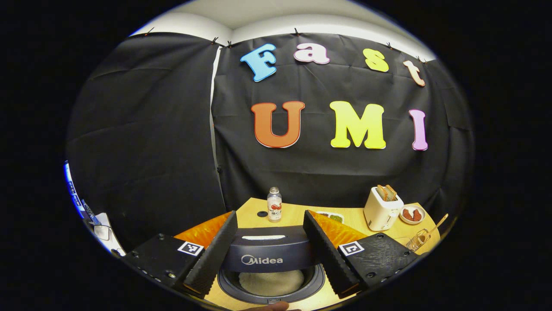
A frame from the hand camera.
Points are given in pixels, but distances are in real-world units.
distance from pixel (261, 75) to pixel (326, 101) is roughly 421 mm
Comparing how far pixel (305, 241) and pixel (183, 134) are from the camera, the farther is pixel (183, 134).
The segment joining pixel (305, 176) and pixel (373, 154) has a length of 408 mm.
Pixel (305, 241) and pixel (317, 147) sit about 623 mm from each other.
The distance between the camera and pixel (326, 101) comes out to 629 mm.
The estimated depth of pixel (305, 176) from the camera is 728 mm.
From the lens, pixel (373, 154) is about 605 mm away.
